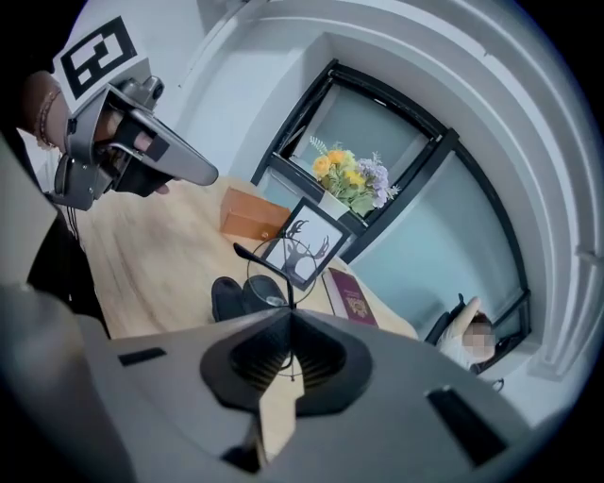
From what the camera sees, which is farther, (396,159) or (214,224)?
(396,159)

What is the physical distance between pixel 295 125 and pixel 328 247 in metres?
0.955

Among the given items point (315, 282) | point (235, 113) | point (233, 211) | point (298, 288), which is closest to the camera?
point (233, 211)

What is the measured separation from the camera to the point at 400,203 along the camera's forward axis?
0.714 meters

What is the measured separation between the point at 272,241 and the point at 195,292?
0.204 m

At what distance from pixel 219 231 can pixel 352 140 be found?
1048mm

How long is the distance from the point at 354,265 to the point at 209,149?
1.353m

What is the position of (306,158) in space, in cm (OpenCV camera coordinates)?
(8.1, -67.2, 106.0)

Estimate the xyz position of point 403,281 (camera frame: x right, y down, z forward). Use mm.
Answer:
(816, 312, 914)

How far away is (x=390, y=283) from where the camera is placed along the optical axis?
957mm

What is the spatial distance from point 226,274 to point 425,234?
1.151m

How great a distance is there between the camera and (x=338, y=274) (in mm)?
472

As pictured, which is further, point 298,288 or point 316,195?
point 316,195

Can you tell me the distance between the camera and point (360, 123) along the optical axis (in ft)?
2.565

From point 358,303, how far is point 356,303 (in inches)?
0.50

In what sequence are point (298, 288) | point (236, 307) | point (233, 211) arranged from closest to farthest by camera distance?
1. point (236, 307)
2. point (233, 211)
3. point (298, 288)

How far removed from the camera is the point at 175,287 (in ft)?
0.653

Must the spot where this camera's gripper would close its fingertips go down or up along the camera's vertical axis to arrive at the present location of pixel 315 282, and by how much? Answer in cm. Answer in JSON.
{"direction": "down", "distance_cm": 8.2}

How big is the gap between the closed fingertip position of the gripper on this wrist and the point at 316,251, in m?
0.259

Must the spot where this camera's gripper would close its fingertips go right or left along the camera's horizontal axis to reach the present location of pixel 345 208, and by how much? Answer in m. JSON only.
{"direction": "right", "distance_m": 0.132}

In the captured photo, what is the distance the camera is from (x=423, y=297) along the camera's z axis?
2.866 ft

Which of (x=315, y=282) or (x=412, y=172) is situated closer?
(x=315, y=282)

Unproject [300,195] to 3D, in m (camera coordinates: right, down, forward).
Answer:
(0.032, -0.337, 1.036)

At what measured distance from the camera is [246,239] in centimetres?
40.6

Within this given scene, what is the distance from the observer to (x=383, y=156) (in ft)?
2.638

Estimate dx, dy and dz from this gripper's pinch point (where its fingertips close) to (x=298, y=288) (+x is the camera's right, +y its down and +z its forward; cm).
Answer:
(1.4, 7.6, 26.9)

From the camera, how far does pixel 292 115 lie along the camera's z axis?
795 millimetres
